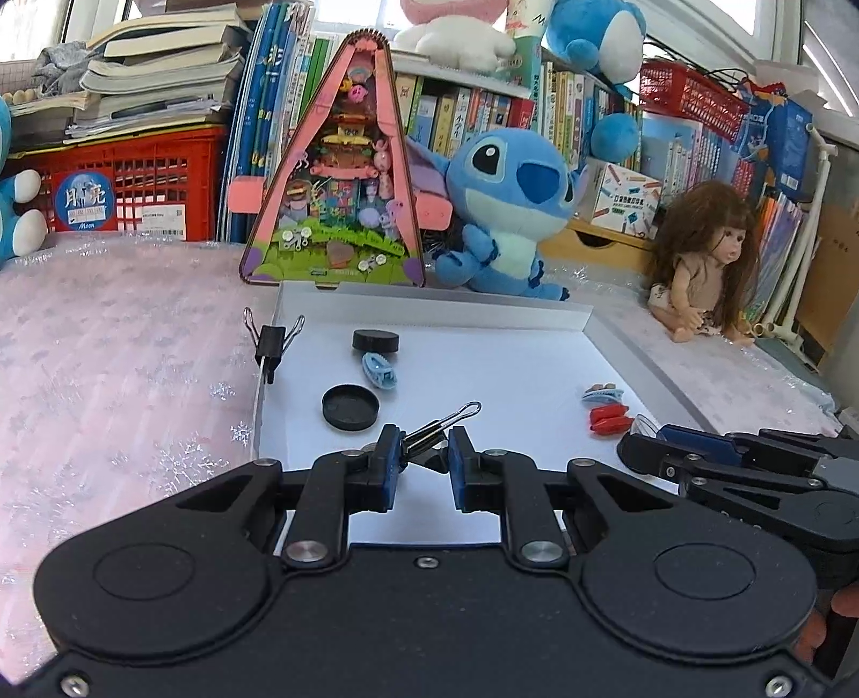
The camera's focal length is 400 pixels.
Q1. Is the measured width of the black round cap near (350, 408) below 0.06m? Reply YES or NO.
A1. YES

Q2. What is the camera-frame offset (left/right, up/down, forward/back) of the black round cap near (350, 408) relative to the black binder clip near (269, 342)? (in m)
A2. right: 0.047m, down: 0.039m, forward: 0.008m

Q3. How do I get the small light-blue hair clip near (377, 366) to the location of the black round cap near (350, 408)? Answer in camera directions: left/right, up/down, forward/back. (in m)
A3. left: 0.012m, down: 0.022m, back: 0.032m

